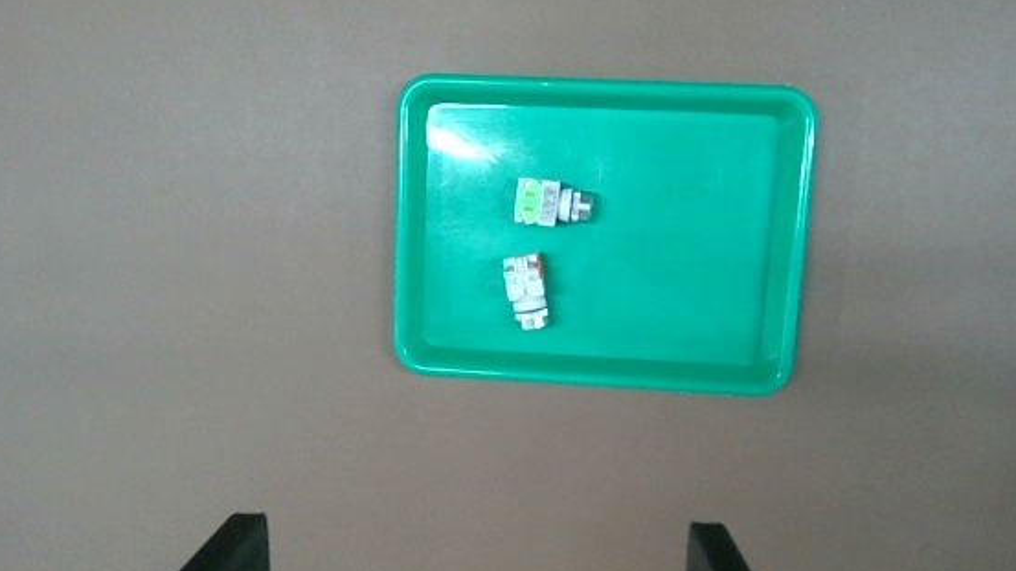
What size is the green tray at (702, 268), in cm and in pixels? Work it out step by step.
True size: about 33.9 cm
Edge pixels: (395, 229), (805, 242)
Size in pixels = sqrt((805 - 395)^2 + (242 - 229)^2) = 410 px
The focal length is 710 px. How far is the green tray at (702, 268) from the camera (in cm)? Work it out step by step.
Distance from the camera = focal length * true size / size in pixels = 710 * 33.9 / 410 = 58.7 cm
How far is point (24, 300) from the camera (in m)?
0.661
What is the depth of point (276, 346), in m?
0.650
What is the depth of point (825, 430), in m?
0.624
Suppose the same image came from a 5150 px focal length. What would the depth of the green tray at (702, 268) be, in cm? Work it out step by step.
Distance from the camera = focal length * true size / size in pixels = 5150 * 33.9 / 410 = 425.8 cm
